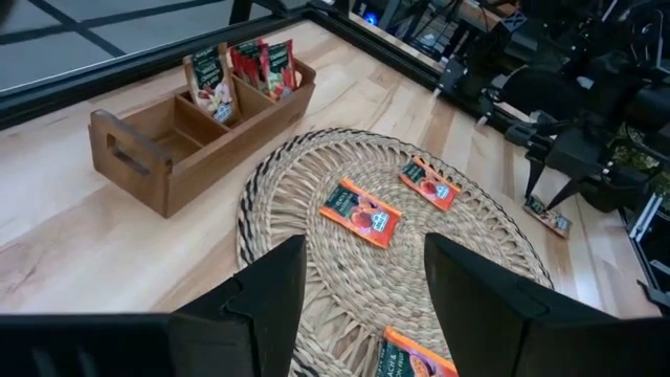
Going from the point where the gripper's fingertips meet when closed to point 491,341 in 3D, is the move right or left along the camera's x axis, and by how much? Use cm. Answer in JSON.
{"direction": "right", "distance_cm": 2.2}

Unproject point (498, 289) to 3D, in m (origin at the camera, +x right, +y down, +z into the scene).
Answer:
(0.033, 0.020, 0.068)

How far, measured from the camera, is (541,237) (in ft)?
1.54

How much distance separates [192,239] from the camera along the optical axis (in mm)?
272

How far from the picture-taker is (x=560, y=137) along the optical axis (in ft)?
1.45

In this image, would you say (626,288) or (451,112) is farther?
(451,112)

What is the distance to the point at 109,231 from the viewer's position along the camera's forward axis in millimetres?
251

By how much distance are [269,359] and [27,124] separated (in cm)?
34.0

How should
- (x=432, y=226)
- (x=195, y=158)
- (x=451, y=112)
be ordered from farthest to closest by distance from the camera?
(x=451, y=112), (x=432, y=226), (x=195, y=158)

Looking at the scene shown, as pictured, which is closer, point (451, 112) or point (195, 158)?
point (195, 158)

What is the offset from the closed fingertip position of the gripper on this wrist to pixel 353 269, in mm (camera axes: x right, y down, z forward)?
(5, 52, 200)

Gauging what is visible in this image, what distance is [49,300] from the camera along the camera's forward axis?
8.15 inches

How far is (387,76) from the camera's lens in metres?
0.64

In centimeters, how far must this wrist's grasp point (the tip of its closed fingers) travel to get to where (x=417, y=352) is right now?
20.5

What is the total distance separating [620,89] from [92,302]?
56.9 cm

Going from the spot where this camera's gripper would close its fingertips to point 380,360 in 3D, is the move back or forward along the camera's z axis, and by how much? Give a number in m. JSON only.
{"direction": "forward", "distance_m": 0.146}

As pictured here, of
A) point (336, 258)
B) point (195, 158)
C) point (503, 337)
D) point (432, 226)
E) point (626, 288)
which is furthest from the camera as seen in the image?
point (626, 288)

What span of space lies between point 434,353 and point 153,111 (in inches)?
12.52

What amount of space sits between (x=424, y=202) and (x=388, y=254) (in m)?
0.11

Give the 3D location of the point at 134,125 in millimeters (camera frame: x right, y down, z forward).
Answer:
(-171, -56, 284)

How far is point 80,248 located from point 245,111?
209 millimetres

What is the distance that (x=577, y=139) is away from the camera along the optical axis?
0.43 m

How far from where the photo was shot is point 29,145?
27.3 cm

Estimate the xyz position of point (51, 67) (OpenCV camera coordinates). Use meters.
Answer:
(-1.205, -0.523, 1.416)

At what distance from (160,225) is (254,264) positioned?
0.22 m

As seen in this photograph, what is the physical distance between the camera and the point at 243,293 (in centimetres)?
6.7

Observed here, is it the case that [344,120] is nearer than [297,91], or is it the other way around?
[297,91]
